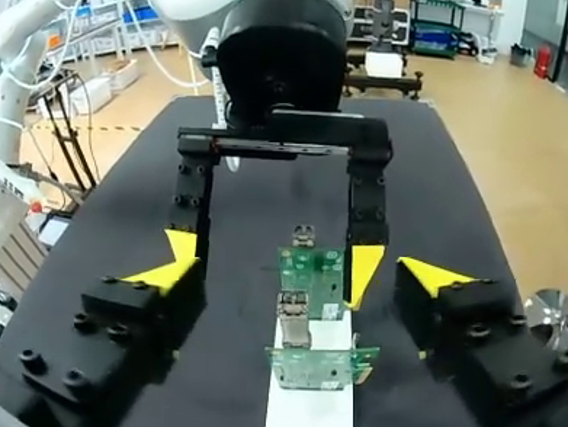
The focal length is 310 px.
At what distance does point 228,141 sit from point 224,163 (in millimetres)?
357

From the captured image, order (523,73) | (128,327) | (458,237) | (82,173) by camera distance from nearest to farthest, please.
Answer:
1. (128,327)
2. (458,237)
3. (82,173)
4. (523,73)

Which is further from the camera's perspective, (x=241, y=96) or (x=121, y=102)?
(x=121, y=102)

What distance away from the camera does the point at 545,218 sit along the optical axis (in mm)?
1273

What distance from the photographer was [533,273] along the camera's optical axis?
1.081m

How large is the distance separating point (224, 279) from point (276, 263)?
0.224 ft

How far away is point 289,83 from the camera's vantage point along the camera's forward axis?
0.485 feet

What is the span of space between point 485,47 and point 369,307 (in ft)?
14.023

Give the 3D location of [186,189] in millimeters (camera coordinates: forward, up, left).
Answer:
(182, 13, 60)

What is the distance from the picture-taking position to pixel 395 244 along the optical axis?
38.7 cm

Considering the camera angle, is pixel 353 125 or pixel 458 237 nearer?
pixel 353 125

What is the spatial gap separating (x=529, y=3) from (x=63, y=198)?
587.4cm

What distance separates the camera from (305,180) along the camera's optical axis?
49.2 cm

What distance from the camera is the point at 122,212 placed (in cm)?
46.0

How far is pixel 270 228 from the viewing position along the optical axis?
42.6 cm

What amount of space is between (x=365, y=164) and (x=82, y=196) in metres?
1.862

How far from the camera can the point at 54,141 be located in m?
2.190

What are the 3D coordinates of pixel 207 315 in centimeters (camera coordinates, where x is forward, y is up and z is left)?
(33.5, -12.1, 8.9)

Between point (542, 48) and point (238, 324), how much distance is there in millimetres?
4633

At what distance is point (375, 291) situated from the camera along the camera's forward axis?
1.127ft

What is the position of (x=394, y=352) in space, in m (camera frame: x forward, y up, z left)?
(0.286, -0.151, -0.110)

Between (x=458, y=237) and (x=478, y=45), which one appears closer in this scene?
(x=458, y=237)

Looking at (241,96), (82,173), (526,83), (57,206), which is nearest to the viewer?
(241,96)
